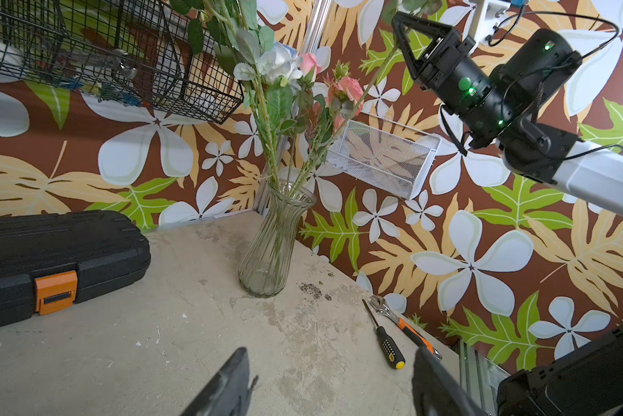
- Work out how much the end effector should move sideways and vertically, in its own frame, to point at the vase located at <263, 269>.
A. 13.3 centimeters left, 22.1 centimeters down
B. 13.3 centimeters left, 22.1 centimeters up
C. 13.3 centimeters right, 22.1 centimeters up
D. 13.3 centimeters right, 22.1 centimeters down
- A
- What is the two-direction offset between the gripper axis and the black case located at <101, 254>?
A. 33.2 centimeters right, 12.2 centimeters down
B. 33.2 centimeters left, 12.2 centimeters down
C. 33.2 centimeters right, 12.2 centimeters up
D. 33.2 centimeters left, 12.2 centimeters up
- B
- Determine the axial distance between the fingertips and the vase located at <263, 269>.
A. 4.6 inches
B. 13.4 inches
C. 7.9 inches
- B
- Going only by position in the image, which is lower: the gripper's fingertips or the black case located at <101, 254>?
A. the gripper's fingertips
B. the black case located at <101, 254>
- A
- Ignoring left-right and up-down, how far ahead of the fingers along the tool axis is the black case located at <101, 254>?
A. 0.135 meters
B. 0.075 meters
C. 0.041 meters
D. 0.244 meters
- D
